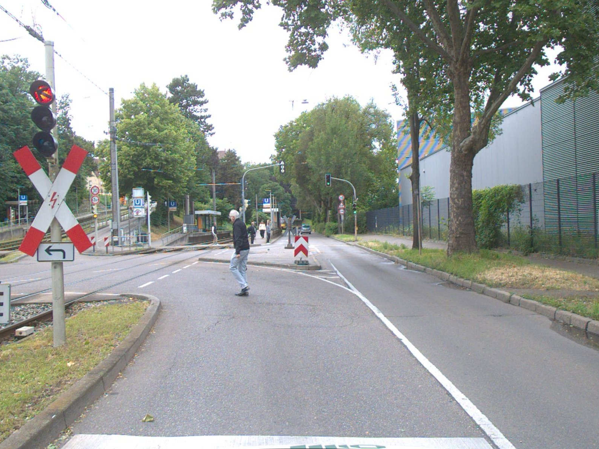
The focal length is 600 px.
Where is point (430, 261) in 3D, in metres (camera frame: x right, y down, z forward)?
(4.60, 1.22, 21.12)

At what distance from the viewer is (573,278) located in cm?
1395

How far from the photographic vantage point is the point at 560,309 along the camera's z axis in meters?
10.4

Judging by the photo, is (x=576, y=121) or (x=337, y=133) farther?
(x=337, y=133)

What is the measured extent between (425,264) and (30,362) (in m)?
16.4

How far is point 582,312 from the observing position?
387 inches

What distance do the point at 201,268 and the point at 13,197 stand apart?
56.5m

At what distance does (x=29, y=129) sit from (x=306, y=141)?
3477 cm

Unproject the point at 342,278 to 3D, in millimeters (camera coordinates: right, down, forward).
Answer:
(1253, 1515, 17654)

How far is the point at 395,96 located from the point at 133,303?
2090 centimetres

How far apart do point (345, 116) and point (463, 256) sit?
60825 mm

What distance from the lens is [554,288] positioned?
42.5ft

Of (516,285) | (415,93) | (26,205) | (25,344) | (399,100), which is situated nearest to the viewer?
(25,344)

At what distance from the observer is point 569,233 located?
22943 millimetres

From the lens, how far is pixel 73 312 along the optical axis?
12081 mm

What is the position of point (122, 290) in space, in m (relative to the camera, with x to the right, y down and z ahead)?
(-4.25, 1.50, 14.55)

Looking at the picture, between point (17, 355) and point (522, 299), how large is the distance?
364 inches

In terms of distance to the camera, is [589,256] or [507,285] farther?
[589,256]

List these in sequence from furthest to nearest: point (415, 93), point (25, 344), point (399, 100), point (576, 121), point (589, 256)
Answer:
point (399, 100), point (576, 121), point (415, 93), point (589, 256), point (25, 344)

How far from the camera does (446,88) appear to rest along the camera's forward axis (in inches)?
930

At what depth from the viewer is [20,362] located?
643 cm

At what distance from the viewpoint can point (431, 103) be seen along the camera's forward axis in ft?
77.4

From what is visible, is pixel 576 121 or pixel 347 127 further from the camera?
pixel 347 127
